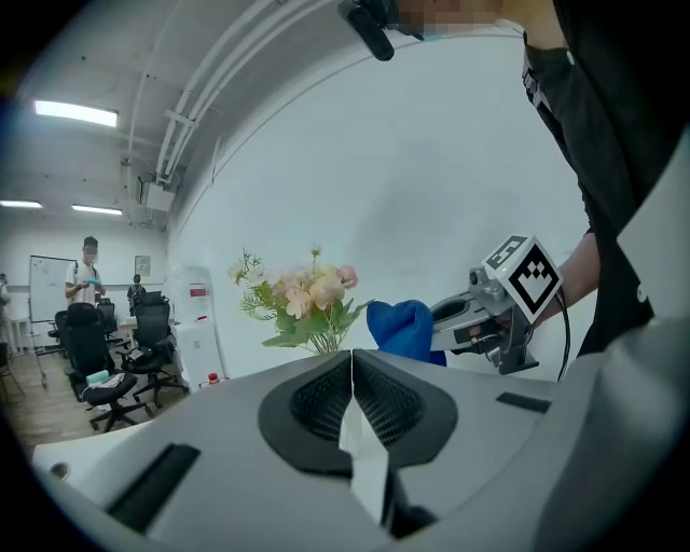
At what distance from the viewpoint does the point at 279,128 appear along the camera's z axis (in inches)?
27.96

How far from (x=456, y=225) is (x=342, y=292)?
0.37 metres

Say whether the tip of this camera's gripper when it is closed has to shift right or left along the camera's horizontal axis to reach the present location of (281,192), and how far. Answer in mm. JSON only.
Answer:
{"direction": "left", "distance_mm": 310}

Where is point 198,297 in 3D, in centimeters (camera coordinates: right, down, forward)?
(-109.6, 17.2, 94.3)

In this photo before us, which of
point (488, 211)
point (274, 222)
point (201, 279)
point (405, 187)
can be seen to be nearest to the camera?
point (488, 211)

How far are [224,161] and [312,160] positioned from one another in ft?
3.71

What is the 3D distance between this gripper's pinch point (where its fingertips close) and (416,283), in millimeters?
354

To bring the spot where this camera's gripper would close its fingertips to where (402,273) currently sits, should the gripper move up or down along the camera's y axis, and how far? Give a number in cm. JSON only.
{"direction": "up", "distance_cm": 5.5}

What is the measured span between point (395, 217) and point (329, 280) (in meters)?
0.34

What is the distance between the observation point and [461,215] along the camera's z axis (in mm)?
362

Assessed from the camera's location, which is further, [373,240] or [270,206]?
[270,206]

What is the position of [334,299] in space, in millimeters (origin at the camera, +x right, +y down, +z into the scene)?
(-16, 32, 200)

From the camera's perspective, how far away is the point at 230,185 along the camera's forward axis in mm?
949

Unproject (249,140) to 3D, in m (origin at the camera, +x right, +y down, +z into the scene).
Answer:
(-0.708, -0.961, 0.866)

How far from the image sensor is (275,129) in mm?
730

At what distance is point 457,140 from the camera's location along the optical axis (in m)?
0.35

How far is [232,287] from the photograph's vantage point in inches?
33.93

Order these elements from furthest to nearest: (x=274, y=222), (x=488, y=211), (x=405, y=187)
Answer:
(x=274, y=222)
(x=405, y=187)
(x=488, y=211)

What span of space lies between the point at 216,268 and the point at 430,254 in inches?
51.75

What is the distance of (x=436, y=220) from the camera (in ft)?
1.29

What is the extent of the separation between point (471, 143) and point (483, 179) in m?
0.13

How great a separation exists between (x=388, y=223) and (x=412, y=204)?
88 millimetres

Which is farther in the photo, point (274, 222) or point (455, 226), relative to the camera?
point (274, 222)

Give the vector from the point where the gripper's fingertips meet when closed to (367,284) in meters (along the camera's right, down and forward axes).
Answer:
(0.049, -0.023, 0.370)

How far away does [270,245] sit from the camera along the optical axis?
0.69 m

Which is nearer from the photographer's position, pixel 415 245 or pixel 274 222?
pixel 415 245

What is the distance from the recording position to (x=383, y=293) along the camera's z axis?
45.7 cm
